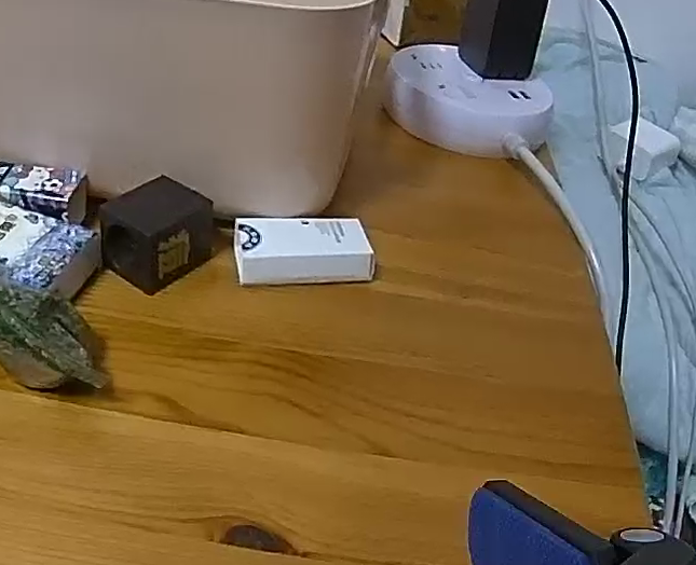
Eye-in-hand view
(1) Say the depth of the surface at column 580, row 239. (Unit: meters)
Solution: Roughly 0.431m
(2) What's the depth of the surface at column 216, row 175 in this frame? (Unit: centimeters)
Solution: Roughly 36.3cm
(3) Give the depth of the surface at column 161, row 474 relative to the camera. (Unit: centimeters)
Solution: Roughly 26.8cm
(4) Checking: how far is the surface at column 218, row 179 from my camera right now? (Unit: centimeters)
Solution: Roughly 36.5cm
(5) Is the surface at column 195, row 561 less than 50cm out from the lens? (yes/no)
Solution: Yes
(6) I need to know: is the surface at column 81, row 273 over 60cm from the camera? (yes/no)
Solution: No
